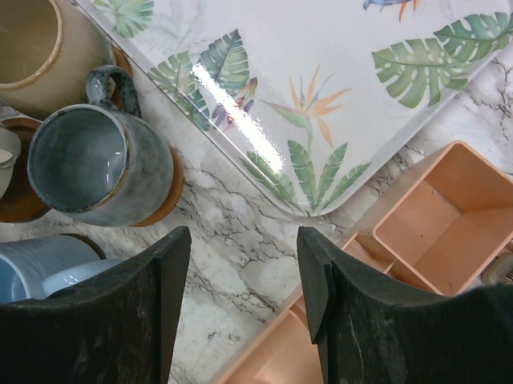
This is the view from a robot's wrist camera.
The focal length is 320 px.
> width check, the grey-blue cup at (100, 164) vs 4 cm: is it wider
yep
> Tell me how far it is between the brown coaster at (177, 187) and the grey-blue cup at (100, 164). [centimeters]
7.2 cm
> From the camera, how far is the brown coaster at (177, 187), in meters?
0.298 m
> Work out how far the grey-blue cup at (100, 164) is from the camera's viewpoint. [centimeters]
28.8 cm
